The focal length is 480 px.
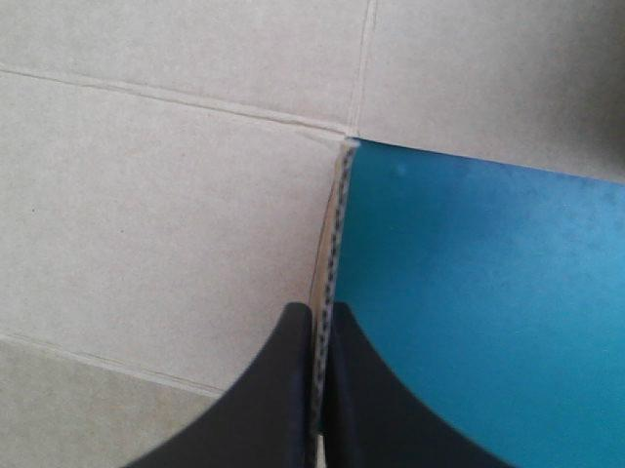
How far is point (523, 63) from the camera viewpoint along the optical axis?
0.152 meters

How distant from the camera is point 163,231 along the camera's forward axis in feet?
0.628

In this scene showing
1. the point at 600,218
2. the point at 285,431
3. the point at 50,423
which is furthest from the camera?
the point at 50,423

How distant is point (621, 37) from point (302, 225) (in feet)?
0.385

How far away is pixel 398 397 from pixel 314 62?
118 millimetres

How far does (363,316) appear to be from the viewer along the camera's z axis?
0.607 ft

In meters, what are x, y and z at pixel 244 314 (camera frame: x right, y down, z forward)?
(-0.027, 0.042, 0.194)

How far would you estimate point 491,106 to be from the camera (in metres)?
0.157

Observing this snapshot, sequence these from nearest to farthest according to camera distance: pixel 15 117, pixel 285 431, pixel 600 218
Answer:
pixel 285 431 < pixel 600 218 < pixel 15 117

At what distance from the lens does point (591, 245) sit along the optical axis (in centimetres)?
16.3

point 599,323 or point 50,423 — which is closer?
point 599,323

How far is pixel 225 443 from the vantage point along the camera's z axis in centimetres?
6.4

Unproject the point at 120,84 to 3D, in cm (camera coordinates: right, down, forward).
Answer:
(-7.0, -4.7, 17.9)

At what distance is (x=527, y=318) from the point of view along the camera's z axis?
6.83 inches

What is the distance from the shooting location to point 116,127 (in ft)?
0.603

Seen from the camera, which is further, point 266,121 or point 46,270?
point 46,270

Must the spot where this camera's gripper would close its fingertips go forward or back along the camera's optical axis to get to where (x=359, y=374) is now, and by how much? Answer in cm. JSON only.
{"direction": "back", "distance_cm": 3.7}

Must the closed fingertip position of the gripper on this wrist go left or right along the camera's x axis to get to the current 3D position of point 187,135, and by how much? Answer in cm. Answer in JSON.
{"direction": "left", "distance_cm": 4.7}

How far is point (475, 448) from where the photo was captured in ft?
0.213

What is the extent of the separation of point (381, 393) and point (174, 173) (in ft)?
0.428

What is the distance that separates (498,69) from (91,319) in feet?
0.612

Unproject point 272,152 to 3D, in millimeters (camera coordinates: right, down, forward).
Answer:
(-14, -21, 175)

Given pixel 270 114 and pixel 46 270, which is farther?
pixel 46 270

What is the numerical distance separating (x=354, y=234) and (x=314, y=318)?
6.9 centimetres

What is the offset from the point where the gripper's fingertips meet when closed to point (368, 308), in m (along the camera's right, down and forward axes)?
(0.021, 0.005, 0.062)

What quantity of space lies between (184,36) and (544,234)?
14.2 cm

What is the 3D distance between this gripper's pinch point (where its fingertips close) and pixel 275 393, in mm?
44
